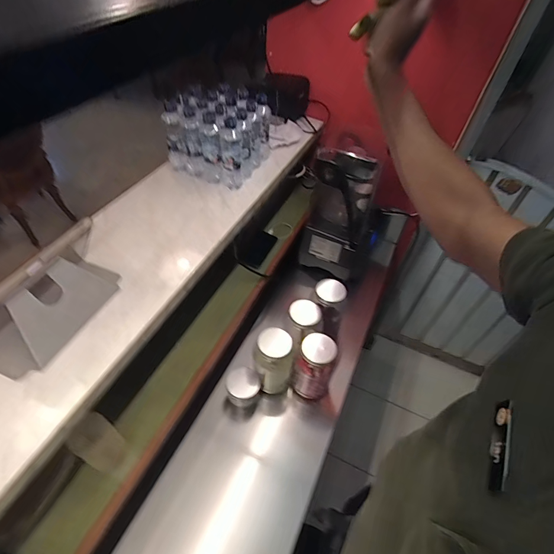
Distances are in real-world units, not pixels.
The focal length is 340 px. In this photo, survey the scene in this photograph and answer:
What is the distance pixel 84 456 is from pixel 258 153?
2.862ft

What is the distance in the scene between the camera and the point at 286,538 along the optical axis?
164.0 centimetres

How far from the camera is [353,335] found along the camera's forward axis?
1879 millimetres

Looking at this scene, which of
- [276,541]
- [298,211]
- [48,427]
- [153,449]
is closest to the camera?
[48,427]

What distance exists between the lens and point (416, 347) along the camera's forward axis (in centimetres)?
230.4

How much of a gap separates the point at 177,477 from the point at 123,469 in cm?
99.3

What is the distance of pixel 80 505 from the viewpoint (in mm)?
683

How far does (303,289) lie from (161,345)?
73.7cm

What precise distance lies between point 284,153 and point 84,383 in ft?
2.973

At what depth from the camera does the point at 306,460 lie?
1725 mm

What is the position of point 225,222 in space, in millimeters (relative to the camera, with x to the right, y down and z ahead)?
(-136, -142, 897)

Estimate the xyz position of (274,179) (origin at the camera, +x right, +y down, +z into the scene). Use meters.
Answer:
(-0.006, -0.287, 1.006)

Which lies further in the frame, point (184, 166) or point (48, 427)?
point (184, 166)

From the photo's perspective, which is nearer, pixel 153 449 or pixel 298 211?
pixel 153 449

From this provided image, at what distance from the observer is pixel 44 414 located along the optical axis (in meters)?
0.545

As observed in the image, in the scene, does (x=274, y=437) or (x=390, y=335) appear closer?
(x=274, y=437)

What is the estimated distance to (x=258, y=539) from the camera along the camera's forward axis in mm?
1640

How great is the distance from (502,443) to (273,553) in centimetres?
184.0

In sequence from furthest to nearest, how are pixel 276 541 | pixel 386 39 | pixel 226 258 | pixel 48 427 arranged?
pixel 276 541
pixel 226 258
pixel 386 39
pixel 48 427

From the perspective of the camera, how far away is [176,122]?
3.083 feet

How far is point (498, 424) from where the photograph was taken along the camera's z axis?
25.2cm

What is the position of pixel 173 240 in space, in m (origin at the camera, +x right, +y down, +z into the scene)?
(-0.254, -0.089, 0.835)

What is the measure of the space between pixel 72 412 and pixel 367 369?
2.148m
